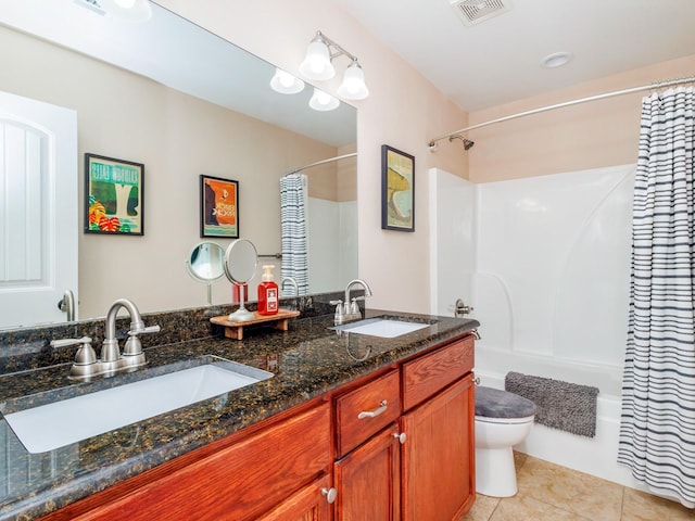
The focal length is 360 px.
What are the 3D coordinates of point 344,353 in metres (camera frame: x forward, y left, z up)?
(1.01, 0.01, -0.26)

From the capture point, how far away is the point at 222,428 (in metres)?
0.60

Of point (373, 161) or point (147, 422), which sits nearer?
point (147, 422)

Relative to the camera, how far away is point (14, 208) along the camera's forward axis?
860mm

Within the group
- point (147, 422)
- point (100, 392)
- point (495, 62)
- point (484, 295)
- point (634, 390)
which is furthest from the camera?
point (484, 295)

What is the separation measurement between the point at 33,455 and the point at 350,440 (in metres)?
0.63

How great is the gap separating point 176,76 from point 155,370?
918mm

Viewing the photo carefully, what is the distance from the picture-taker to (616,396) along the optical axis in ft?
6.77

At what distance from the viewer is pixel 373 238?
6.47 ft

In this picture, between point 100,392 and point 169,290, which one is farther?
point 169,290

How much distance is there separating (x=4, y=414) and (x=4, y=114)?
674 mm

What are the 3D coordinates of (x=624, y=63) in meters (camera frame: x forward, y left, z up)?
(2.30, -1.76, 1.25)

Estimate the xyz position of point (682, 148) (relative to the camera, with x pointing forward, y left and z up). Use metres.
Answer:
(1.78, -1.64, 0.55)

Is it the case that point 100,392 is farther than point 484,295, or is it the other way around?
point 484,295

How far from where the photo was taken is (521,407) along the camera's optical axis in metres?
1.81

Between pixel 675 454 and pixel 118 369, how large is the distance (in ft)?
7.66

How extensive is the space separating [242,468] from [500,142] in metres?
3.00

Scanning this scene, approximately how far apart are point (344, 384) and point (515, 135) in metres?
2.71

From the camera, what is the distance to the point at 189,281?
3.91 feet

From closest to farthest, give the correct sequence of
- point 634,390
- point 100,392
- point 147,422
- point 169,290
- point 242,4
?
point 147,422 < point 100,392 < point 169,290 < point 242,4 < point 634,390

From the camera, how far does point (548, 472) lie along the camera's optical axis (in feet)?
6.53

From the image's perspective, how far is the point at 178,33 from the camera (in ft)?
3.85

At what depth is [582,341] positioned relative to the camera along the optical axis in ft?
8.36
